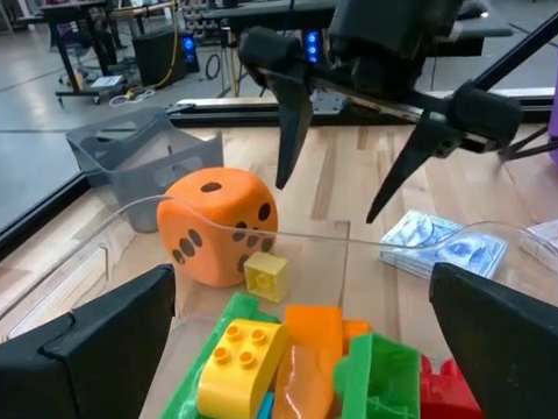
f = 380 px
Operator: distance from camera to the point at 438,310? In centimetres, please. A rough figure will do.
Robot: 10 cm
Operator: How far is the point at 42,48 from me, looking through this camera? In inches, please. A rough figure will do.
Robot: 226 in
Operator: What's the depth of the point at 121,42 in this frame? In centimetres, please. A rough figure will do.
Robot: 466 cm
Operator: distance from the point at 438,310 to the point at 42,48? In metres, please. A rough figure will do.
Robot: 7.21 m
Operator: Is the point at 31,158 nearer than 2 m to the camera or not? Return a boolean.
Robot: False
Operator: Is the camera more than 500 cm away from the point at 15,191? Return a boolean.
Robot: False
